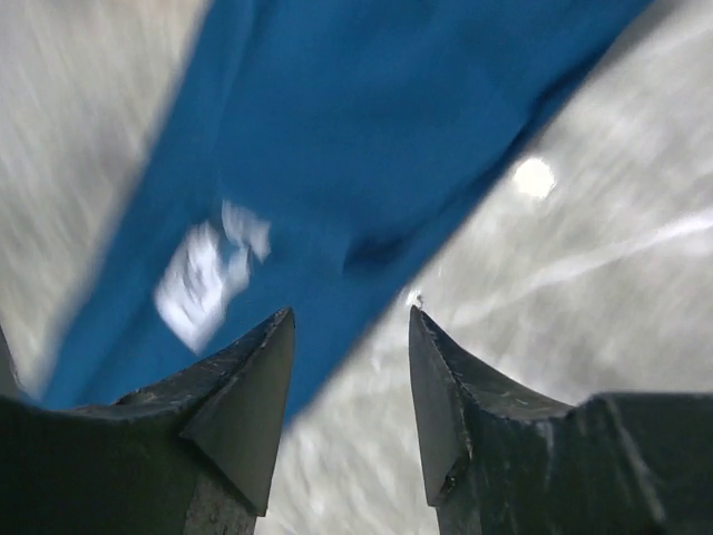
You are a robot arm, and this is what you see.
* **farther from viewpoint the t-shirt at pixel <368, 146> vs point <632, 89>:** the t-shirt at pixel <368, 146>
* **distance from camera to point <329, 180>:** 0.26 m
* **point <492, 230> depth beyond point <479, 496>:** 0.16 m
